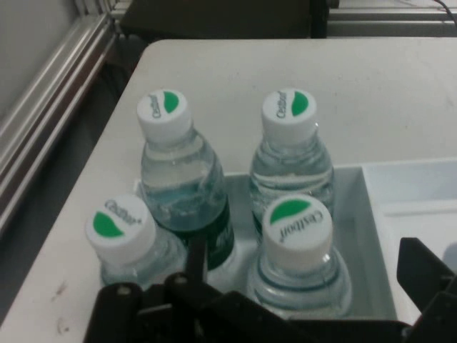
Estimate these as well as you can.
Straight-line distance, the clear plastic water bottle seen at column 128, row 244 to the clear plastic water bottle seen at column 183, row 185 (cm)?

8.6 cm.

